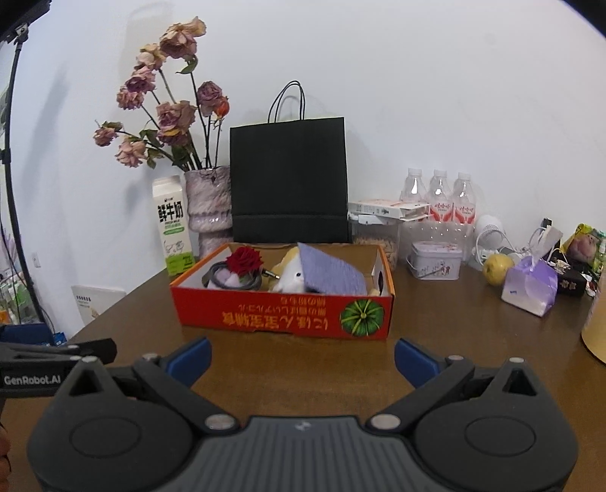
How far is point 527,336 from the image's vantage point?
33.1 centimetres

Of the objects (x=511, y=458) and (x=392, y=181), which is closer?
(x=511, y=458)

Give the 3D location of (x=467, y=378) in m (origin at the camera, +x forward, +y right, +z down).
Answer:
(0.073, 0.051, 0.033)

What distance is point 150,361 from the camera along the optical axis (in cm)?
8.1

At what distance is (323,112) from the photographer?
0.58 meters

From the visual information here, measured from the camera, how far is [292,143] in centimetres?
52.4

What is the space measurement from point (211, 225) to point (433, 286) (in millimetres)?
493

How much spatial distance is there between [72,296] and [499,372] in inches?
60.17

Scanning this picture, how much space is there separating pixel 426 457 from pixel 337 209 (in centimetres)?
53.6

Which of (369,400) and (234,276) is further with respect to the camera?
(234,276)

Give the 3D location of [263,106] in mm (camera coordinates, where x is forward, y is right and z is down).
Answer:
(598, -100, -410)

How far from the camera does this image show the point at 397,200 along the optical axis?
60.5 centimetres

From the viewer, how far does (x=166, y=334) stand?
402 millimetres

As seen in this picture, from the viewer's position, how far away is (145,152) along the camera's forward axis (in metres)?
0.52

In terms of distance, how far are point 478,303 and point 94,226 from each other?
1200mm

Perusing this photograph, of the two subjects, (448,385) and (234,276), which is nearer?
(448,385)

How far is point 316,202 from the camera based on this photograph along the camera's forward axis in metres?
0.56
